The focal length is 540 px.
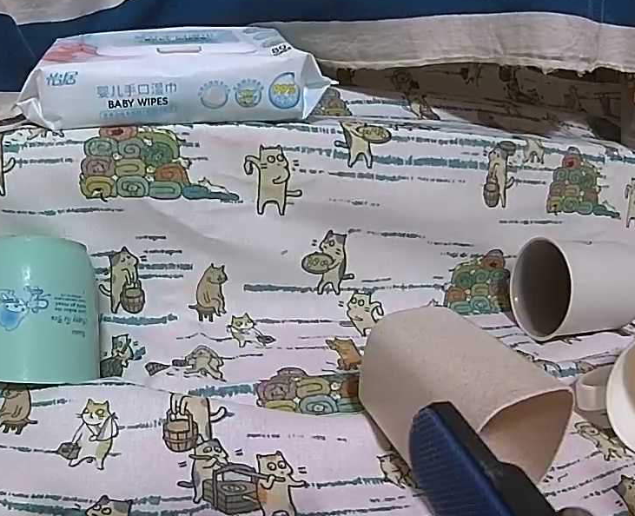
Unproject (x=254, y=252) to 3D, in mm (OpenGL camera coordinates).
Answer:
(-46, 4, -390)

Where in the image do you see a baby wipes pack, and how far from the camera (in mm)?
(180, 86), 332 mm

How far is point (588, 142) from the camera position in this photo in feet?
1.569

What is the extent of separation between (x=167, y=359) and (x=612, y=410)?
30.1cm

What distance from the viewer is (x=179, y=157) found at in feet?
1.151

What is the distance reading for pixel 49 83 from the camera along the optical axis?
30.4cm

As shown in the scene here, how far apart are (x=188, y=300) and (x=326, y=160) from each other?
0.475 feet

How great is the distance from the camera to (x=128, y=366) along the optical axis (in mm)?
328

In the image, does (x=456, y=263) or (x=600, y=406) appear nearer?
(x=600, y=406)

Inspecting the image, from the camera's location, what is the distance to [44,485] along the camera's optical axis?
21.5 centimetres

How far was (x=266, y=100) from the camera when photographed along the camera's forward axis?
0.356 meters

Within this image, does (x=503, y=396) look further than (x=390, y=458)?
No

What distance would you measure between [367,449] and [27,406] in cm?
19.3

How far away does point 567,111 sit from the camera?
0.592m

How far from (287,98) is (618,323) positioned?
0.340 metres

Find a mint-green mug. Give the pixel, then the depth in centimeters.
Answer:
[28, 316], 27.0 centimeters

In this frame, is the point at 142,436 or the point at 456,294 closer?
the point at 142,436

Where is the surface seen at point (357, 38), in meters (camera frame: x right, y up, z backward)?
(0.042, 0.186, -0.435)

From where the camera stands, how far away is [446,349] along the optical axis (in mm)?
252
